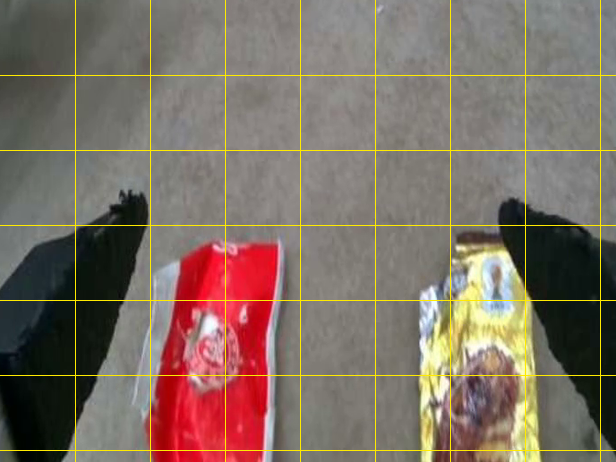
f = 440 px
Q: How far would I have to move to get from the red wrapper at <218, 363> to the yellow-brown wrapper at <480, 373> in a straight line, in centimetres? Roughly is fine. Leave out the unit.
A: 18
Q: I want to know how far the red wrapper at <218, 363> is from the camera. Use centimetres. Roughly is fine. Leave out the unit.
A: 30
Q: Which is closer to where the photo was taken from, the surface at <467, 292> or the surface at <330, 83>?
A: surface at <467, 292>
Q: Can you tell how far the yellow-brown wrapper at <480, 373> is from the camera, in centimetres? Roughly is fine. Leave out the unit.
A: 30
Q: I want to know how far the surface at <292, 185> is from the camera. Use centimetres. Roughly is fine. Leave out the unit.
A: 41
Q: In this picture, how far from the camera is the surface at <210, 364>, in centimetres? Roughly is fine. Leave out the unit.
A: 30
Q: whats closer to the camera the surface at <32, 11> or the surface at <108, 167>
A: surface at <108, 167>
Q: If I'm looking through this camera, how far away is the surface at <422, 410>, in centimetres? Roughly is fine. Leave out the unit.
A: 30
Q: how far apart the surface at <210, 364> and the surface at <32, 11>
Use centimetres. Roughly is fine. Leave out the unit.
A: 58
